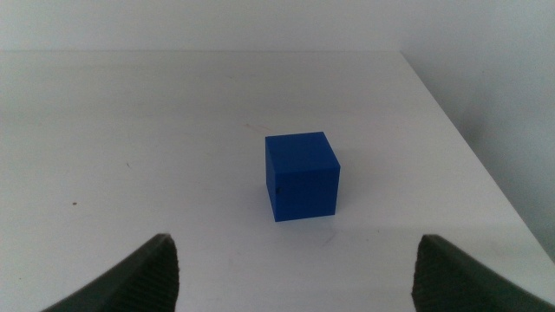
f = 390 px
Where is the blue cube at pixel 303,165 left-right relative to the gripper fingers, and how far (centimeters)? The left/right gap between the gripper fingers and the blue cube at pixel 303,165 measures 1.4 centimeters to the right.
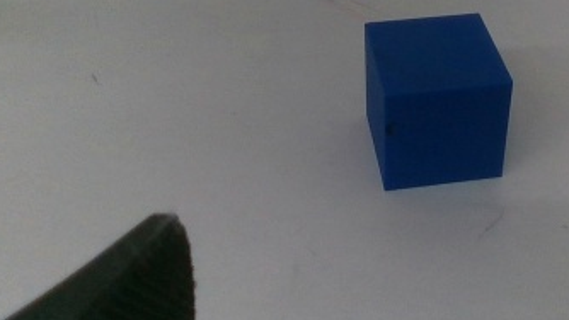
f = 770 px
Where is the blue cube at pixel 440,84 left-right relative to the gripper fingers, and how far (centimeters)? The left/right gap between the gripper fingers and the blue cube at pixel 440,84 measures 1.4 centimeters to the right.
